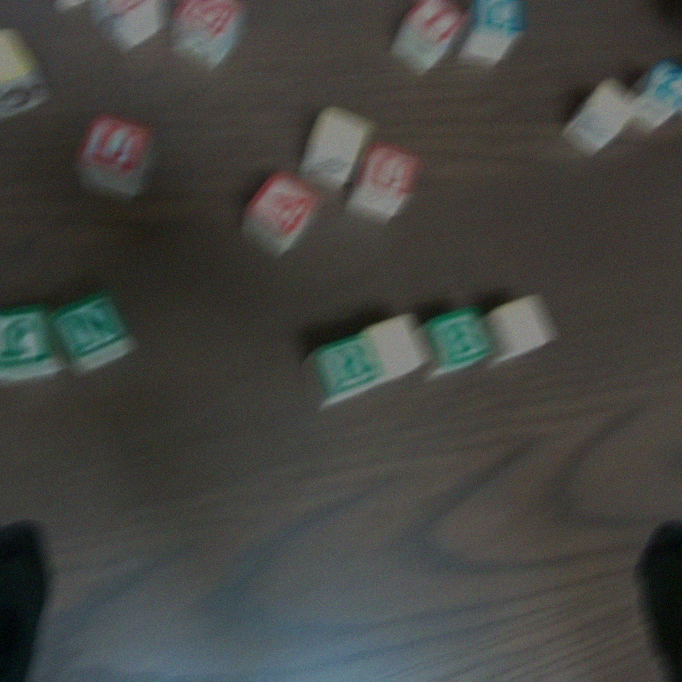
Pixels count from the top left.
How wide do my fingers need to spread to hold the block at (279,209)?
0.034 meters
